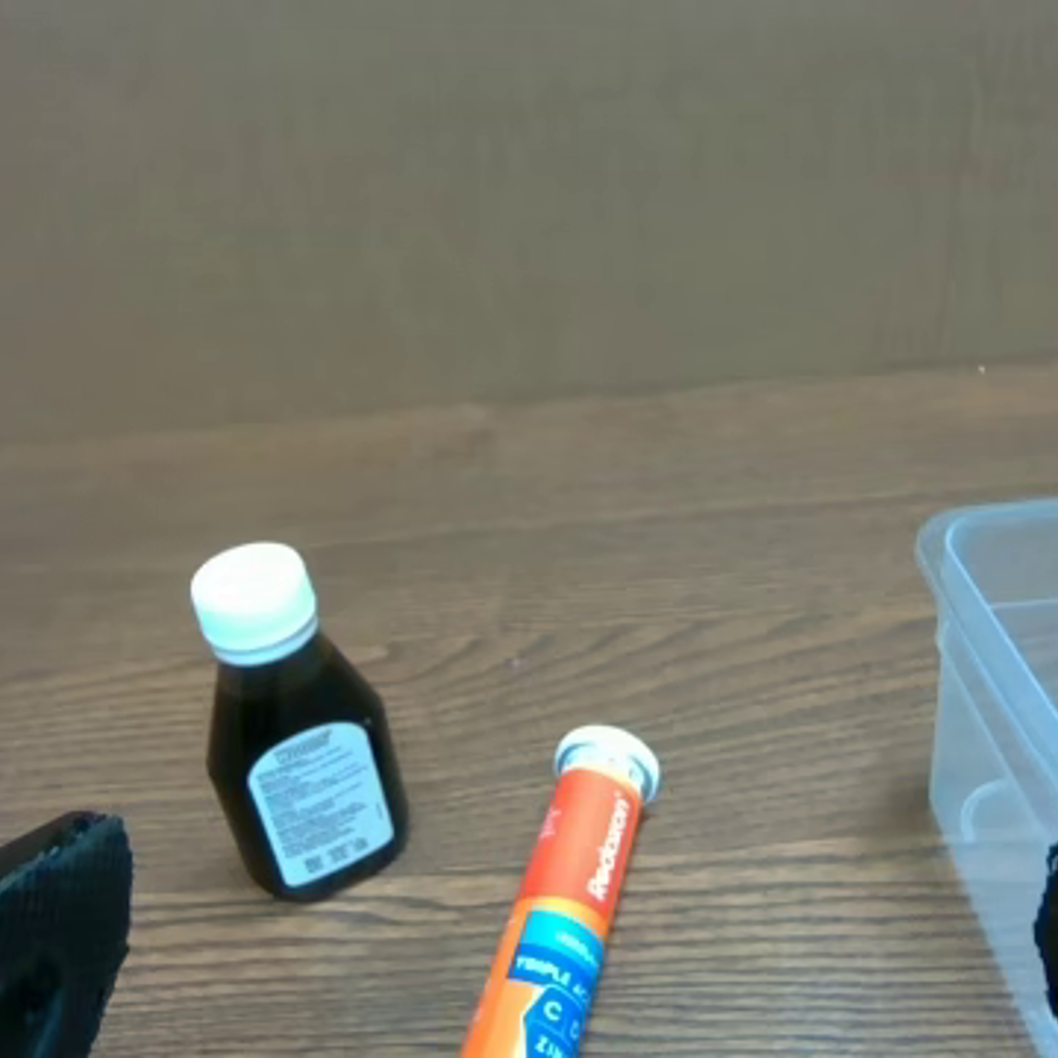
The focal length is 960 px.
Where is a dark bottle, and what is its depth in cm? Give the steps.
Location: (301, 750)
Edge pixels: (209, 740), (378, 698)
Apparent size = sqrt((378 - 209)^2 + (740 - 698)^2) = 174 px
Physical size ≈ 4.7 cm
Depth = focal length * physical size / apparent size = 960 * 4.7 / 174 = 25.9 cm
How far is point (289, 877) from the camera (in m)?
0.29
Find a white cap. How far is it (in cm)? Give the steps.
Location: (257, 601)
Edge pixels: (236, 547), (273, 658)
Apparent size = sqrt((273 - 236)^2 + (658 - 547)^2) = 117 px
Physical size ≈ 3.3 cm
Depth = focal length * physical size / apparent size = 960 * 3.3 / 117 = 27.1 cm
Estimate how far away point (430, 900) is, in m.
0.29
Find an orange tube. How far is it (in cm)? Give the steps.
Location: (551, 959)
Edge pixels: (520, 886), (613, 916)
Apparent size = sqrt((613 - 520)^2 + (916 - 886)^2) = 98 px
Physical size ≈ 2.6 cm
Depth = focal length * physical size / apparent size = 960 * 2.6 / 98 = 25.5 cm
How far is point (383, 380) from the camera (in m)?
0.61
